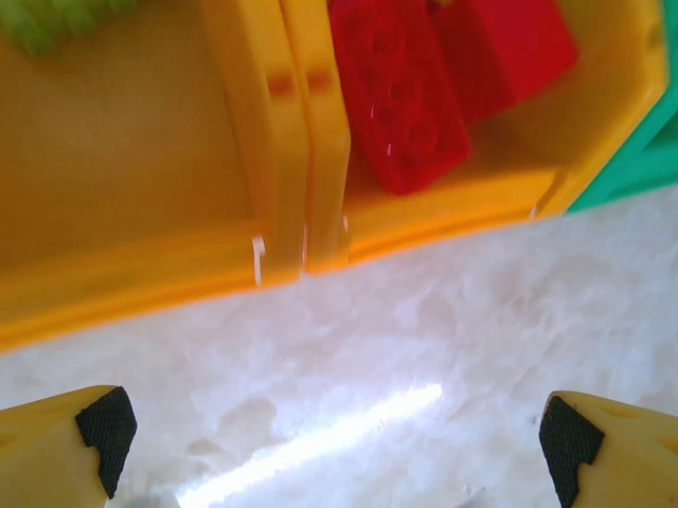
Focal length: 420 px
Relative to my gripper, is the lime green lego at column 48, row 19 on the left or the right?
Left.

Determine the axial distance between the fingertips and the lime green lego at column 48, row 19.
About 9.2 cm.

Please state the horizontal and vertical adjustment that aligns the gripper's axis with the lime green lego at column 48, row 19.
Left by 9.8 cm, then up by 8.3 cm.

